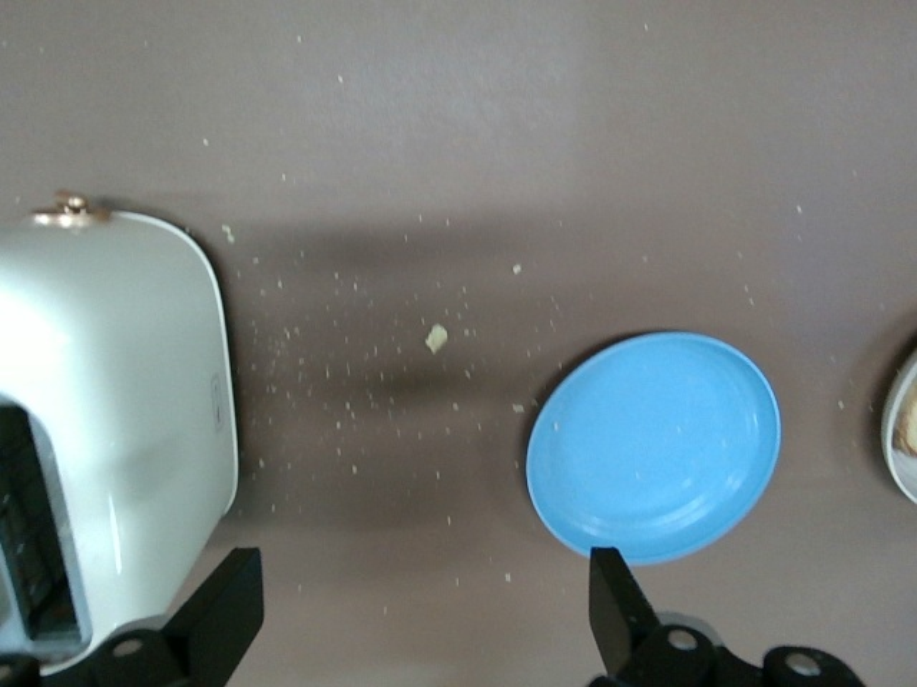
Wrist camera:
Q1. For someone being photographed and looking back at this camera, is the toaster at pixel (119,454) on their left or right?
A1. Right

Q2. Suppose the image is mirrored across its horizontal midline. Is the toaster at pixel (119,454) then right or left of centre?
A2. Left

